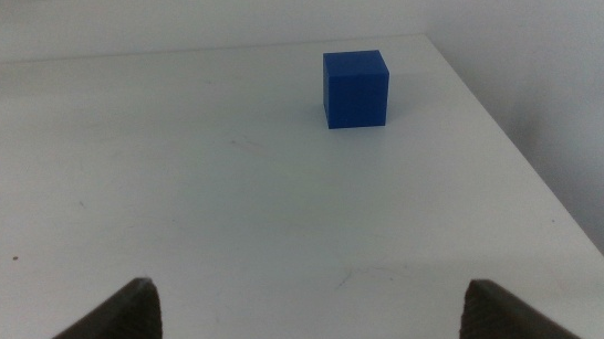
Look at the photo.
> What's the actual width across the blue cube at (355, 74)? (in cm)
5.4 cm.
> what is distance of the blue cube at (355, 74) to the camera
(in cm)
42.0 cm.
